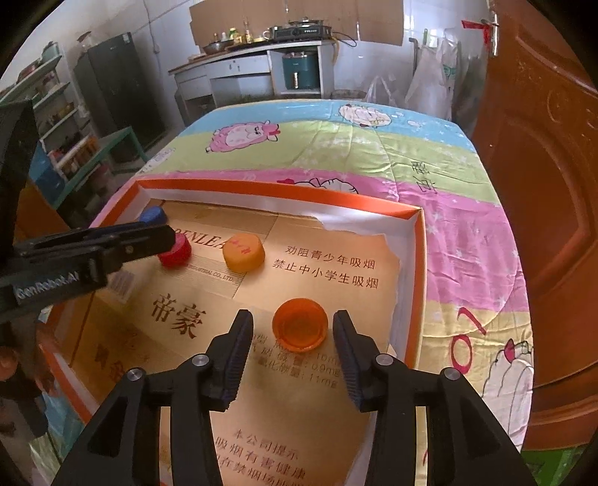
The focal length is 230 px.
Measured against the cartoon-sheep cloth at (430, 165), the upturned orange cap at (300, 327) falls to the left in the image.
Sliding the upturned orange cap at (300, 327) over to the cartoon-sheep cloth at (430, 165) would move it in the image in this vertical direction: up.
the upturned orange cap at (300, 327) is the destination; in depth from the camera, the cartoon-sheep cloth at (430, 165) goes closer
